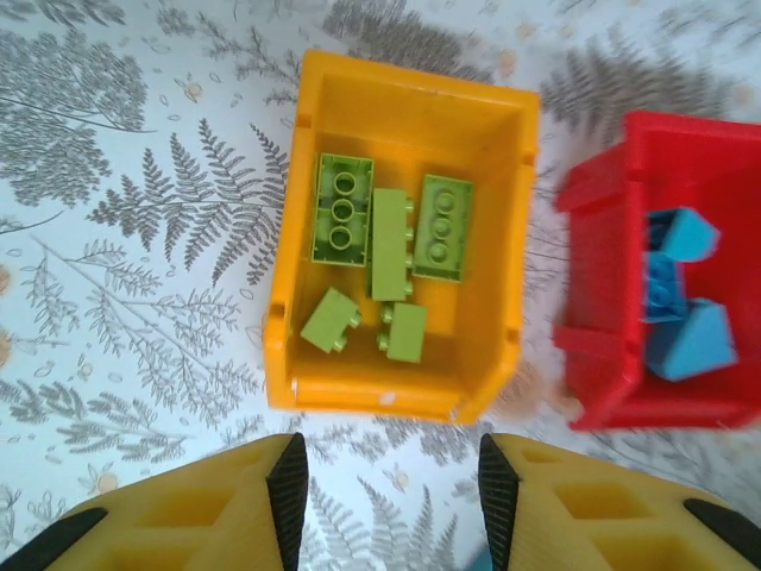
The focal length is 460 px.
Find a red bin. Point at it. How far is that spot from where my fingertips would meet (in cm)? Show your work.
Where the fingertips would meet: at (393, 455), depth ~ 9.4 cm
Red bin: at (593, 296), depth ~ 27.5 cm
Ahead = object depth - fingertip depth = 27.5 - 9.4 = 18.1 cm
Right of the fingertips ~ 12.3 cm
Down from the fingertips ~ -2.8 cm
Total distance = sqrt(ahead**2 + right**2 + down**2) = sqrt(18.1**2 + 12.3**2 + (-2.8)**2) = 22.1 cm
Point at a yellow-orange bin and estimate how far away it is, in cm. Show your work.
Location: (416, 130)
Edges: (383, 415), (424, 74)
Apparent span = sqrt((424 - 383)**2 + (415 - 74)**2) = 343 px
Actual span ~ 18.0 cm
Depth = focal length * actual span / apparent span = 460 * 18.0 / 343 = 24.1 cm
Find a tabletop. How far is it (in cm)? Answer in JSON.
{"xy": [144, 358], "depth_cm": 27.4}
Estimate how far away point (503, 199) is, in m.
0.242
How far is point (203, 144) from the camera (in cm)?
28.3
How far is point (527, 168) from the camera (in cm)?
22.9
